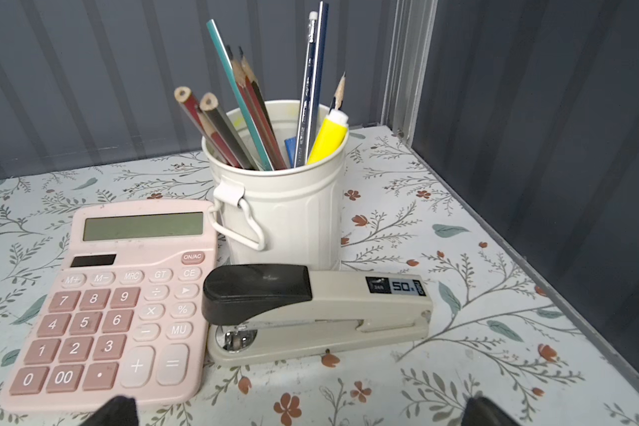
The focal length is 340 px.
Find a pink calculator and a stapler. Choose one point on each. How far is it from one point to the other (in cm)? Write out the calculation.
Pink calculator: at (116, 337), depth ≈ 21.9 cm
Stapler: at (276, 310), depth ≈ 20.0 cm
Difference in the image plane ≈ 10.8 cm
Depth difference = 21.9 - 20.0 = 1.9 cm
Total distance = √(difference in the image plane² + depth difference²) = √(10.8² + 1.9²) = 11.0 cm
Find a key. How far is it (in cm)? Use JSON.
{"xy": [139, 358], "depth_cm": 21.1}
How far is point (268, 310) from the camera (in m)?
0.199
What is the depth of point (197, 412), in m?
0.202
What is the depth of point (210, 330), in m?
0.231
